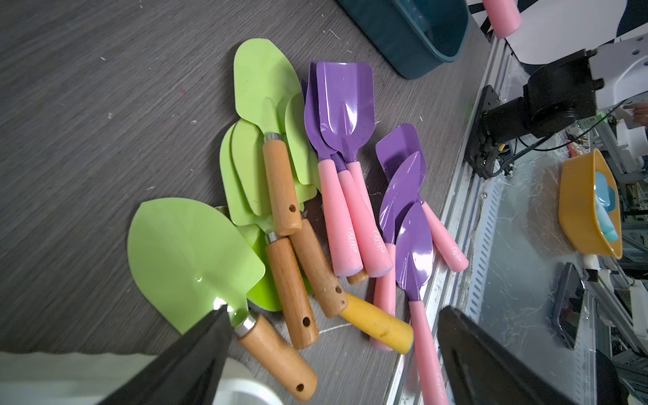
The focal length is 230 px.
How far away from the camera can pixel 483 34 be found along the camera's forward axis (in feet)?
1.684

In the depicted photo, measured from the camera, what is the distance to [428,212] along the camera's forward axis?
295mm

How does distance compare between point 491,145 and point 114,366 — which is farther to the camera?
point 491,145

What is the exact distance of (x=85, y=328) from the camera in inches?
5.58

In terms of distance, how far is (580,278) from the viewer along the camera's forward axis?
51.5 centimetres

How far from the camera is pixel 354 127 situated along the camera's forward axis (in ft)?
0.826

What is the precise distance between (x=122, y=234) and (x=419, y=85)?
1.300 ft

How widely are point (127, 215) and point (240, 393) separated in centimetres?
13.4

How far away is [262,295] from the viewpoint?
18.0cm

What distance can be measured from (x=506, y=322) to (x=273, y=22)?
1.713 feet

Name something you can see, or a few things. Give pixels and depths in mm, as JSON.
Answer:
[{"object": "green shovels", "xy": [189, 252], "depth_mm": 160}]

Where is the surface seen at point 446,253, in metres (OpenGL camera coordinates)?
(0.154, -0.073, -0.298)

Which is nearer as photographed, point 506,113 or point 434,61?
point 434,61

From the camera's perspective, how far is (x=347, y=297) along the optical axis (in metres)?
0.188

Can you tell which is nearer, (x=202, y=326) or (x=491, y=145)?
(x=202, y=326)

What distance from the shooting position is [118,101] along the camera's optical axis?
169 millimetres

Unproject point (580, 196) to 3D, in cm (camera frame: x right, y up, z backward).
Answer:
(58.3, -0.5, -52.4)

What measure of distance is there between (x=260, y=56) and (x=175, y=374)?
23.8cm
